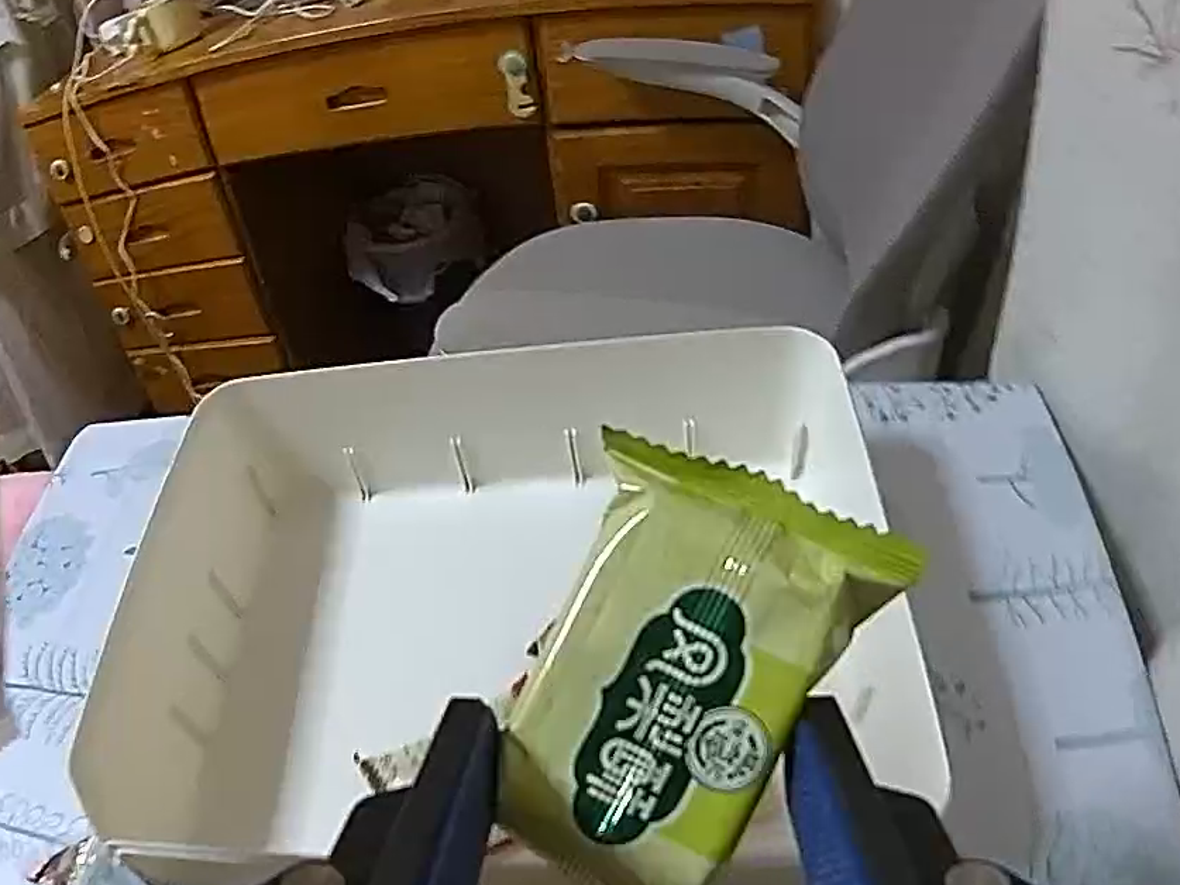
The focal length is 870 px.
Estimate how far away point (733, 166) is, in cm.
107.3
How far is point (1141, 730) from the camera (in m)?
0.337
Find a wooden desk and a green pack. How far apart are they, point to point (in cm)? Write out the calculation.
Wooden desk: pixel (427, 90), depth: about 99.9 cm
Green pack: pixel (709, 682), depth: about 11.2 cm
Difference in the image plane: about 61.3 cm
Depth difference = 99.9 - 11.2 = 88.7 cm
Straight-line distance = sqrt(difference in the image plane^2 + depth difference^2) = sqrt(61.3^2 + 88.7^2) = 107.8 cm
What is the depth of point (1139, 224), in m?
0.357
